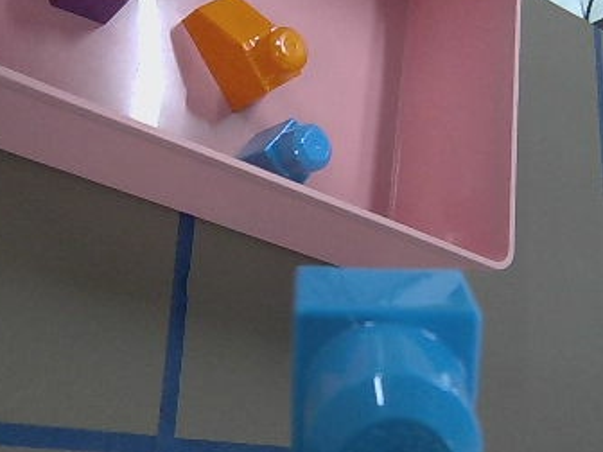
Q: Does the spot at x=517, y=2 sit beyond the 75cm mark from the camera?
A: No
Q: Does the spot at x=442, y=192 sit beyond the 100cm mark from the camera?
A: No
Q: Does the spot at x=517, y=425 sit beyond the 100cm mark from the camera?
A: No
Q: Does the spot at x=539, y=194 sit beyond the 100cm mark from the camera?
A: No
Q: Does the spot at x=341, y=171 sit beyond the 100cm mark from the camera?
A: No
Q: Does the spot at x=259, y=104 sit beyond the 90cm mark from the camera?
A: No
